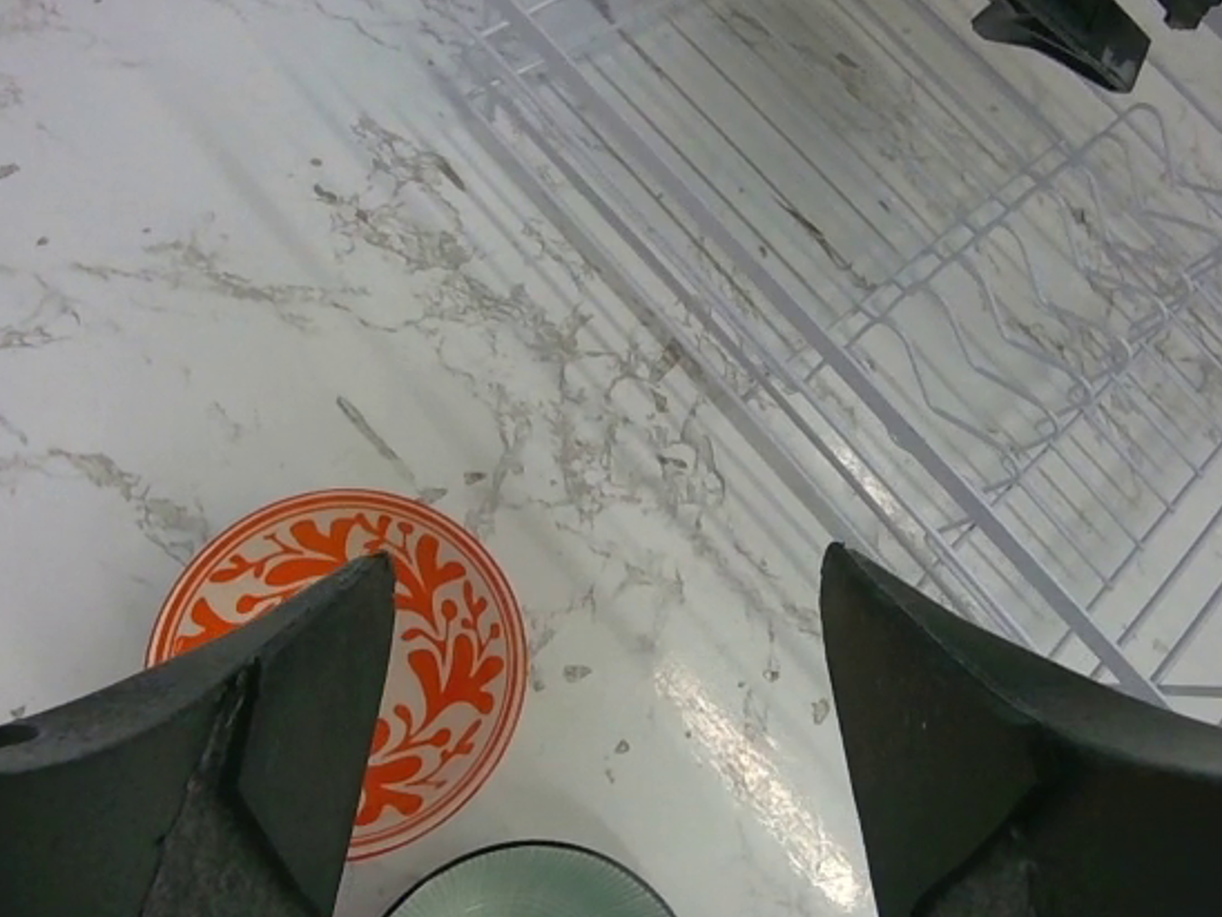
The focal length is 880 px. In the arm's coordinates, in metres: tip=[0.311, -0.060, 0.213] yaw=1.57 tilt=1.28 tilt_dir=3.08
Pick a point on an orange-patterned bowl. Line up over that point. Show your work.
Orange-patterned bowl: at (456, 683)
Going straight down, the gripper lands at: (530, 692)
Offset right in the picture ≈ -0.023 m
Offset up in the picture ≈ 0.008 m
Picture right, in the arm's axes = (cos(yaw), sin(yaw)) = (cos(1.57), sin(1.57)) = (0.001, 1.000)
Picture up, in the arm's axes = (-sin(yaw), cos(yaw)) = (-1.000, 0.001)
Move = offset right × picture right + offset up × picture up = -0.023 × (0.001, 1.000) + 0.008 × (-1.000, 0.001) = (-0.008, -0.023) m
New position = tip + move = (0.311, -0.060) + (-0.008, -0.023) = (0.303, -0.083) m
Distance to move = √((-0.008)² + (-0.023)²) = 0.024 m
Lined up to begin with (within 0.02 m)? 0.024 ≥ 0.02, so no
